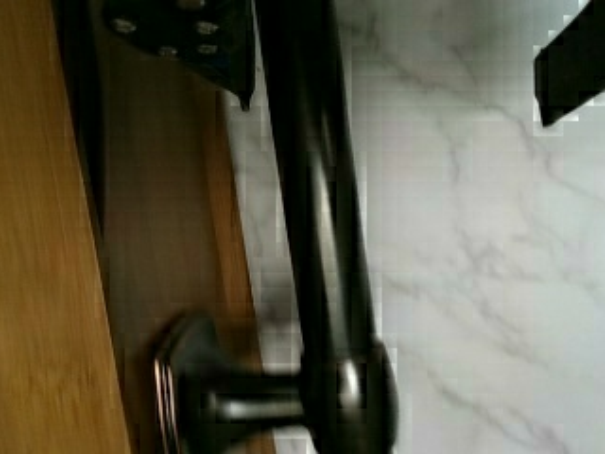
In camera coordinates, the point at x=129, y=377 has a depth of 133 millimetres.
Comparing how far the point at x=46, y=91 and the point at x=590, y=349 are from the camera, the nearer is the point at x=46, y=91.
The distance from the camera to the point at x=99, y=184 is 130 millimetres.
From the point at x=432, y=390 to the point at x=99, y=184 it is 171 millimetres.
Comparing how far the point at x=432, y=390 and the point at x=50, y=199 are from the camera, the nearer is the point at x=50, y=199.
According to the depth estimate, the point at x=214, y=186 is 223 millimetres from the camera.
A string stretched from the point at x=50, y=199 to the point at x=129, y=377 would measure 44 millimetres.
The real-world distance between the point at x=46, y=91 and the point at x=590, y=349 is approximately 216 millimetres.
